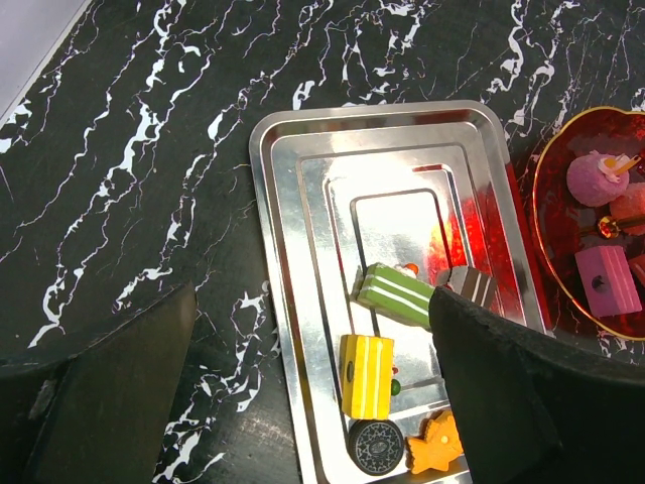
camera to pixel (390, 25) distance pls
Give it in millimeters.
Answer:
That's 408 mm.
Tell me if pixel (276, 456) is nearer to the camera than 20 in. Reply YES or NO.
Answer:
YES
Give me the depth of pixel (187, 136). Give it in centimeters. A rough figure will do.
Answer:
That's 35 cm.
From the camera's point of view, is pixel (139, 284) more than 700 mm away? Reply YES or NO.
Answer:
NO
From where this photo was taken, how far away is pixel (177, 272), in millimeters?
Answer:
That's 326 mm.
